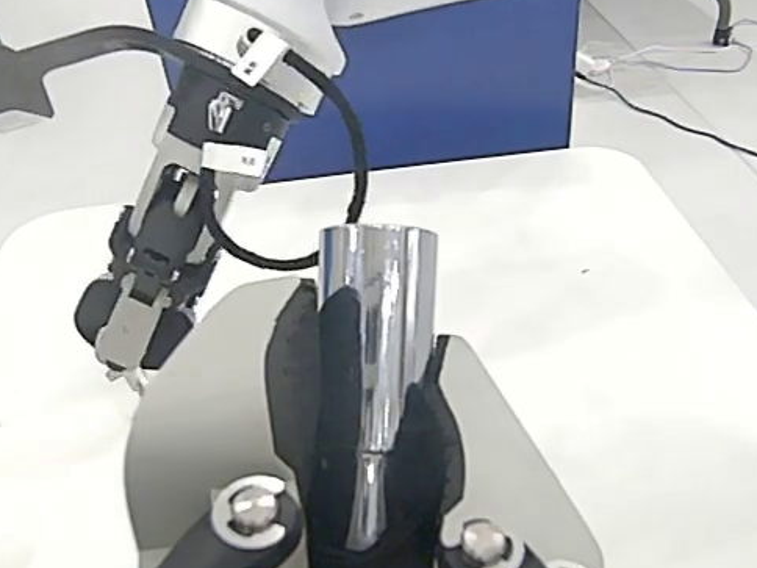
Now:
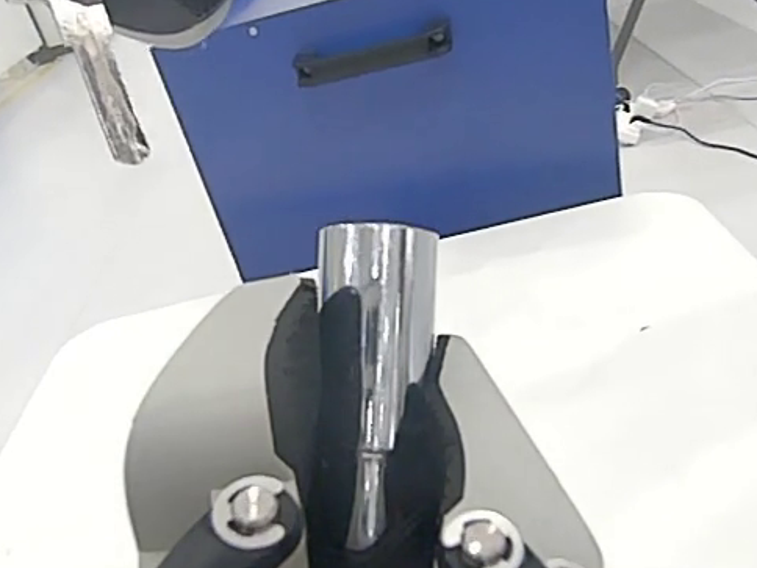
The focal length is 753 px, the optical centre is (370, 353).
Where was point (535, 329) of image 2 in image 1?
[487, 262]
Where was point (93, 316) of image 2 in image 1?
[6, 207]
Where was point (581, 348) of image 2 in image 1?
[528, 283]
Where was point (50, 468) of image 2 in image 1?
[11, 350]
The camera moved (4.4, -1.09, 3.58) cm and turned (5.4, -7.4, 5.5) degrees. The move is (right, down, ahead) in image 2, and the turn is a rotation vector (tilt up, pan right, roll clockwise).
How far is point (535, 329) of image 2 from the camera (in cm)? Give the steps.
Same point in image 1: (487, 262)
Lens distortion: small
Corrected for the turn = (487, 262) rotated by (-5.4, 7.4, -5.5) degrees = (582, 316)
Disparity in x = 582 - 535 = 47 px
Pixels from centre = 582 - 370 = 212 px
Depth = (focal length * move right - pixels from centre * move ahead) / disparity = (753 * 4.4 - 212 * 3.58) / 47 = (3313.2 - 758.96) / 47 = 2554.24 / 47 = 54.3 cm
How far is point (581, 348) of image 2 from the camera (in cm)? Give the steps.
Same point in image 1: (528, 283)
Lens distortion: small
Corrected for the turn = (528, 283) rotated by (-5.4, 7.4, -5.5) degrees = (627, 333)
Disparity in x = 627 - 581 = 46 px
Pixels from centre = 627 - 370 = 257 px
Depth = (focal length * move right - pixels from centre * move ahead) / disparity = (753 * 4.4 - 257 * 3.58) / 46 = (3313.2 - 920.06) / 46 = 2393.14 / 46 = 52.0 cm
